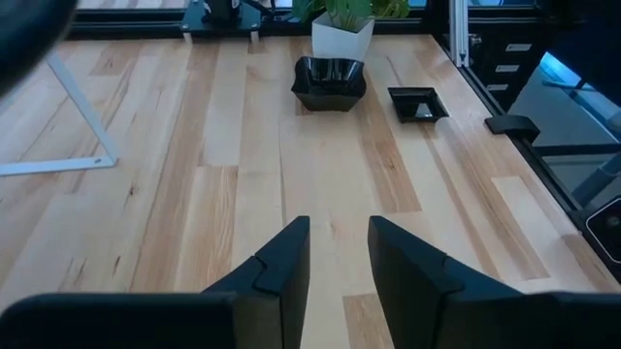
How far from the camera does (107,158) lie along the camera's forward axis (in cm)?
33.1

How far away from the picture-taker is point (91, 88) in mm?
416

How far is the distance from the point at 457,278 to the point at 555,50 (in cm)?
295.0

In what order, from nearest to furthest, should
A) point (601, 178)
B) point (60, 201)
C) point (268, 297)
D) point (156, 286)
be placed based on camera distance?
point (268, 297) → point (156, 286) → point (60, 201) → point (601, 178)

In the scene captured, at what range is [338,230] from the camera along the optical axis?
0.285m

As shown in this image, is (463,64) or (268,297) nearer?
(268,297)

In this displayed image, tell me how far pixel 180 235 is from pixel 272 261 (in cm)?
23.3

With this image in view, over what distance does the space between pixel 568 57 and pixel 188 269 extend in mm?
2828

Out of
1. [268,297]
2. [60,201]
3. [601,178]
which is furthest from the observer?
[601,178]

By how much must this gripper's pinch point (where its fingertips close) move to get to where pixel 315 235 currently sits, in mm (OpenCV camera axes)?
(-7, 32, 171)

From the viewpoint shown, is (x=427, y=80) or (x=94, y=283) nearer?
(x=94, y=283)

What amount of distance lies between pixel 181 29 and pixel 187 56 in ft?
0.163

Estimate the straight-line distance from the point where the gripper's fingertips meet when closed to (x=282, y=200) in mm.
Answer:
199

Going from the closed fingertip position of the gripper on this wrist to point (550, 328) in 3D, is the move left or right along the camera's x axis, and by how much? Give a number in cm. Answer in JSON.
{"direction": "right", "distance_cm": 1.8}

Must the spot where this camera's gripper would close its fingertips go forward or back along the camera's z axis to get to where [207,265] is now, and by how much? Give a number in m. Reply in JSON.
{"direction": "forward", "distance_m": 0.149}

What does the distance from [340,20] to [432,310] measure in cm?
41.4

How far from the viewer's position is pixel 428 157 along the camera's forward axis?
0.351 metres

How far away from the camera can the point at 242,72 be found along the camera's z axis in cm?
45.2

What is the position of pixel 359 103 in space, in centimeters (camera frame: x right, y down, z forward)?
(6.2, -9.8, 41.3)

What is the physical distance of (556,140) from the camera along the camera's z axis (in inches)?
67.82

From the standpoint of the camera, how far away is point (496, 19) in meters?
0.558

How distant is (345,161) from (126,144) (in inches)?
9.62

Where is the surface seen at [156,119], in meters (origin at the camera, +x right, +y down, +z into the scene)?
(-0.188, -0.070, 0.378)

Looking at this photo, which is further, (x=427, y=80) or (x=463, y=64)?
(x=463, y=64)

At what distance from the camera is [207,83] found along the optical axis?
1.414 ft

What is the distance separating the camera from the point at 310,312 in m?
0.236

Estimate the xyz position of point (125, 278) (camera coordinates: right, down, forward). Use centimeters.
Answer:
(-14.9, 8.1, 24.9)
